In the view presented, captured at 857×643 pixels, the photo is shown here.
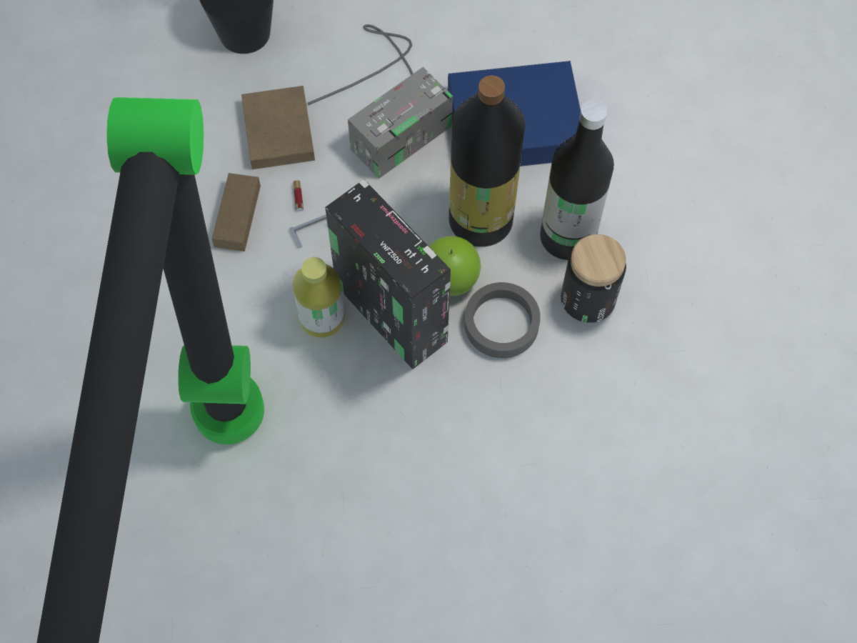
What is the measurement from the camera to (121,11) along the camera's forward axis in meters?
1.949

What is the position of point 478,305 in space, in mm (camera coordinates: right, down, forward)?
(66, -21, 1744)

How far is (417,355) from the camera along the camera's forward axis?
5.524ft

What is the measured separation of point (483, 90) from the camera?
4.992 ft

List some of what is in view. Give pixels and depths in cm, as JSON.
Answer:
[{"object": "bottle", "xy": [577, 184], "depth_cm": 160.8}]

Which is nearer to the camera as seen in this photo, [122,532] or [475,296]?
[122,532]

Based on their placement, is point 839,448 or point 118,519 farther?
point 839,448

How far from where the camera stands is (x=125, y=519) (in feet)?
5.346

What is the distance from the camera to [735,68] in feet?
6.268

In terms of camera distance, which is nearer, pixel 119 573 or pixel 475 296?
pixel 119 573

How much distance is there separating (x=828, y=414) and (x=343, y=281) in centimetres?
64.3

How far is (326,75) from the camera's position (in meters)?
1.903

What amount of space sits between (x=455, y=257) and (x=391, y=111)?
0.769 ft

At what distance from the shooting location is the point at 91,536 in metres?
1.147

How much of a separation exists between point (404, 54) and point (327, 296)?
0.457m

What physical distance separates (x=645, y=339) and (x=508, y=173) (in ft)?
0.960

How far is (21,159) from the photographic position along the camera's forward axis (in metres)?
1.843

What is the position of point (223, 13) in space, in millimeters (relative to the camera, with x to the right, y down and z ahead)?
(-282, -425, 1831)
